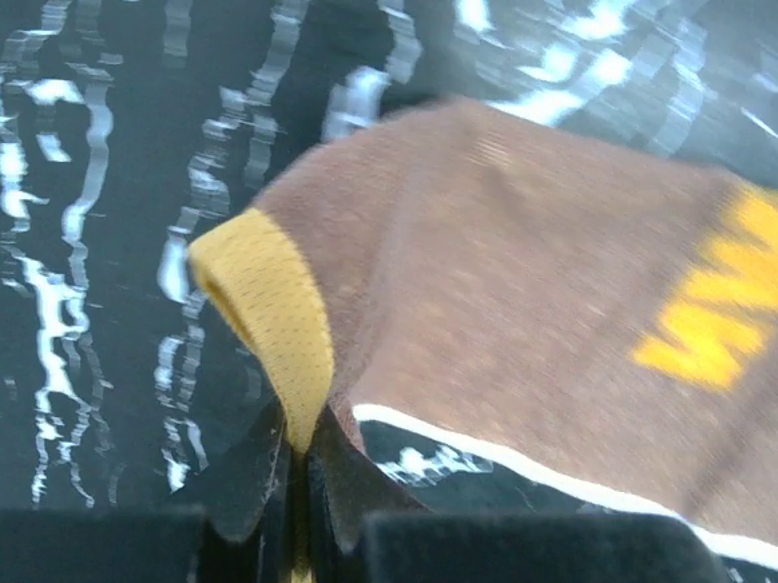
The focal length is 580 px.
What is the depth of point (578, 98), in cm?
18.1
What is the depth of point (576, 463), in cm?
23.0
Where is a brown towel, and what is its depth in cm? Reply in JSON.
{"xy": [600, 313], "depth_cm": 20.3}
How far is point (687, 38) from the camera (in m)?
0.170
